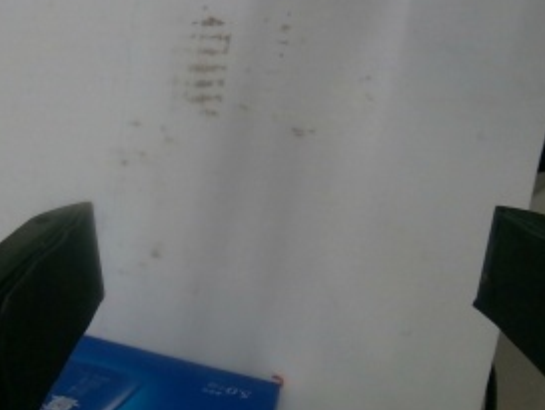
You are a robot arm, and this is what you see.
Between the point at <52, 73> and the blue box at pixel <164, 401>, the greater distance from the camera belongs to the point at <52, 73>.
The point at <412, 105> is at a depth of thirty-one centimetres.
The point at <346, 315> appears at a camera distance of thirty-two centimetres.
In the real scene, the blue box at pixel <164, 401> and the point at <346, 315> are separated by fourteen centimetres, point to point.
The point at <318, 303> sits thirty-two centimetres from the camera.
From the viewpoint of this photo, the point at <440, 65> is thirty centimetres away.
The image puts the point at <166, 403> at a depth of twenty-eight centimetres.
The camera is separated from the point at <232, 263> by thirty-three centimetres.
